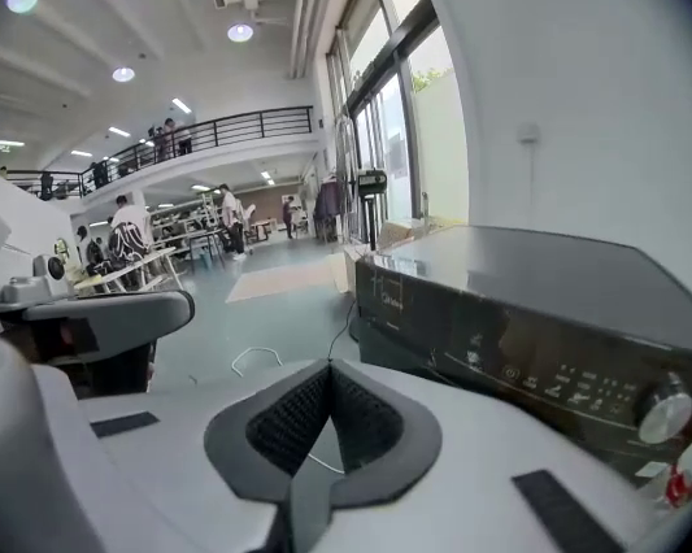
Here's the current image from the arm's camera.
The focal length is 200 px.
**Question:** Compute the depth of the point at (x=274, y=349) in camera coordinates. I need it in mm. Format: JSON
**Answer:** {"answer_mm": 1332}

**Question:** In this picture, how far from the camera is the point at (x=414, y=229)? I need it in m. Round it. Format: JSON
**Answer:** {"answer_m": 1.51}

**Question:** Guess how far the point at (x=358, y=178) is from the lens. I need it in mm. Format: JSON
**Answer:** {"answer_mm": 1047}

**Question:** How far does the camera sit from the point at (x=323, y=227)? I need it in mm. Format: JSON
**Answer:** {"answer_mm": 4299}

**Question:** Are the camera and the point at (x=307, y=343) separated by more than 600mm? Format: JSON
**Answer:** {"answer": true}

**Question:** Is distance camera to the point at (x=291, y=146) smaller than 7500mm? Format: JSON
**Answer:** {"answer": true}

